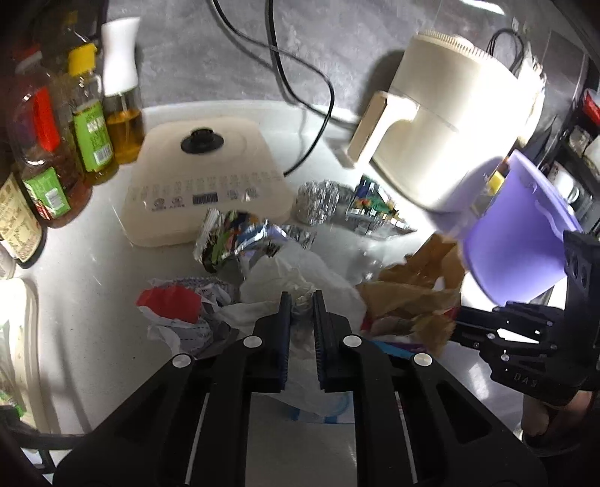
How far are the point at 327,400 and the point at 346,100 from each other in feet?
1.449

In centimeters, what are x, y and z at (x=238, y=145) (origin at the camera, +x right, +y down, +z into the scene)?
(-7.6, -12.0, 26.6)

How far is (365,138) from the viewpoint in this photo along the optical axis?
28.5cm

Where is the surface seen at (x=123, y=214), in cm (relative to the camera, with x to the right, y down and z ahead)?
(-16.2, -2.4, 16.7)

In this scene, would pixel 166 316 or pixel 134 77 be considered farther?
pixel 134 77

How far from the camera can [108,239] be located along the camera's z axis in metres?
0.175

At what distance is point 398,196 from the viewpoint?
12.73 inches

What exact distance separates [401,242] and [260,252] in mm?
183

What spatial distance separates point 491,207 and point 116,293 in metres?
0.438

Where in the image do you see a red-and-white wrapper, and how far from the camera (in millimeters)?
[176, 304], 116 millimeters

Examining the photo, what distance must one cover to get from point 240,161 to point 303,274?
15.8cm

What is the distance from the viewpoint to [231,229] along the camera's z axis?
0.157 metres

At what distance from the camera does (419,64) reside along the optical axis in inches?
8.57

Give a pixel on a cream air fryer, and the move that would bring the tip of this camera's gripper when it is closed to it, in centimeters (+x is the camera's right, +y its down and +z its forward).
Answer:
(450, 124), offset (18.9, -18.1, 8.6)

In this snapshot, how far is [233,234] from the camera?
155 millimetres

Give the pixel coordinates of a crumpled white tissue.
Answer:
(300, 273)

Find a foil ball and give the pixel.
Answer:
(319,200)

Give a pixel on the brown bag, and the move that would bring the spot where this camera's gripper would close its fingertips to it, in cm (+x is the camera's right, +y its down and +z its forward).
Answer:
[416, 295], offset (7.4, 0.0, -0.2)

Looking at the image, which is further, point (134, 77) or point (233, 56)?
point (233, 56)

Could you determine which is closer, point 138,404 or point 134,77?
point 138,404

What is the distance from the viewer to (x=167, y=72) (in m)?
0.230

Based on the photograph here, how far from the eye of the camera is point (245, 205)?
20.3cm
